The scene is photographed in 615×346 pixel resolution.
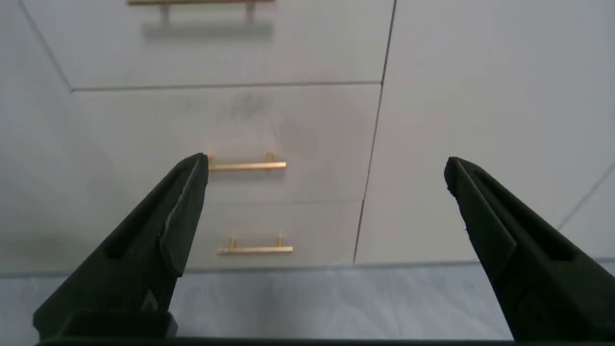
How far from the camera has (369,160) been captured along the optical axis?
50.6cm

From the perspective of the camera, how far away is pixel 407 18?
35.4cm

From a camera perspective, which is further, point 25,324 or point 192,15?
point 25,324

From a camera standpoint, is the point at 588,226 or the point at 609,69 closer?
the point at 609,69

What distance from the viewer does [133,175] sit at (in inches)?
20.10

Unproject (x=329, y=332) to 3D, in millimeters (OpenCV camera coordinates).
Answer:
(51, 352, 688)

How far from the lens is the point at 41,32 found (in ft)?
1.151

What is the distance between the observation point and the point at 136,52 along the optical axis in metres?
0.369

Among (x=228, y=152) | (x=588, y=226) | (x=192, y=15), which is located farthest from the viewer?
(x=588, y=226)

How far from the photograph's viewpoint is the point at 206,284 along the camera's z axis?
77.9cm

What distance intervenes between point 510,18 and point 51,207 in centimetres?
77.1

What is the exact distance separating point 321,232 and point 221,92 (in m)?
0.355

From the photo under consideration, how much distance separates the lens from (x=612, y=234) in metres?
0.694

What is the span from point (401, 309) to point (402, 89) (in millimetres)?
525

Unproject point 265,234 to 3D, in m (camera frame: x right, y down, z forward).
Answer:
(-0.082, 0.128, 0.639)

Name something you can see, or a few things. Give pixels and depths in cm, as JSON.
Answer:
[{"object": "pale drawer fronts", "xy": [240, 121], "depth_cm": 44.2}]

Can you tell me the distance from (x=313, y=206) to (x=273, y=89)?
0.247 metres

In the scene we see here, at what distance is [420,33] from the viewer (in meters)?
0.366
